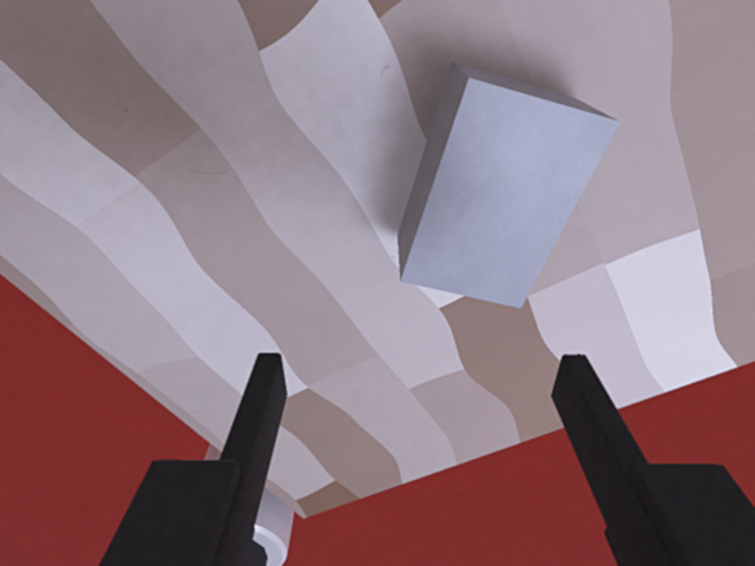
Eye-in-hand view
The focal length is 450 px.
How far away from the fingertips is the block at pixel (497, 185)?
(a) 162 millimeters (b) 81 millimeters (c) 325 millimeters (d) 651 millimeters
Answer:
b
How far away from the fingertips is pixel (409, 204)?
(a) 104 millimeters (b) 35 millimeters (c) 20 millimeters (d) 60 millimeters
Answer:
a
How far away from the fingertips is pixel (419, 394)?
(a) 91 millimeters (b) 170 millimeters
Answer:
b
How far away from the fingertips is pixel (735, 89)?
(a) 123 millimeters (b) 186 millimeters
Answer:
b
